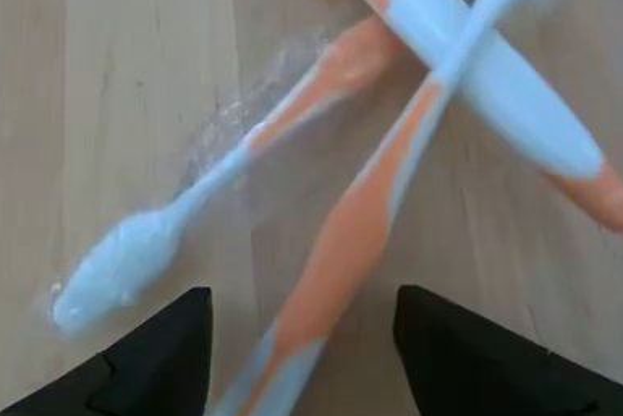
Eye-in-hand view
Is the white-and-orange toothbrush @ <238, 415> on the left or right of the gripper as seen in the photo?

left

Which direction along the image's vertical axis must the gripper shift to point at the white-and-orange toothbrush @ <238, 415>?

down

